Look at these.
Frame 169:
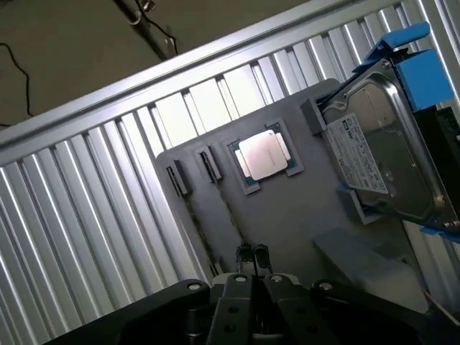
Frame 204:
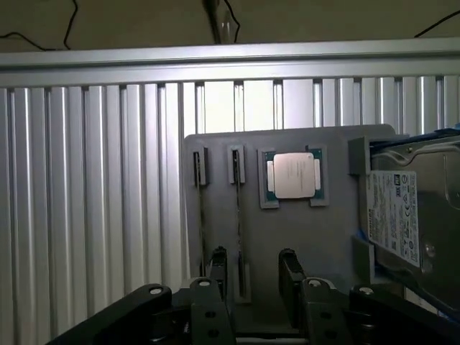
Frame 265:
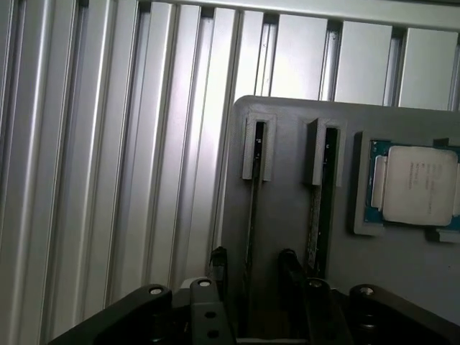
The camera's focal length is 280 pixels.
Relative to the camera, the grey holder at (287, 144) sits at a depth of 6.5in.
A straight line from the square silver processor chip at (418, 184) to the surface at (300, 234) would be 2.7in long.
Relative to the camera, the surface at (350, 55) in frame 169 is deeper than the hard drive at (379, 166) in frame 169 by 4.2in.
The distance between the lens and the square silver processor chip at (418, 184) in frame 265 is 5.9in.
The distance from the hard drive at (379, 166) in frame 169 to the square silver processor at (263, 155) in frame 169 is 4.4in.
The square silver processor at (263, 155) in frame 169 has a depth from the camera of 10.9in.
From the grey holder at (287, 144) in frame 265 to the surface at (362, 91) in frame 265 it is 2.3in.
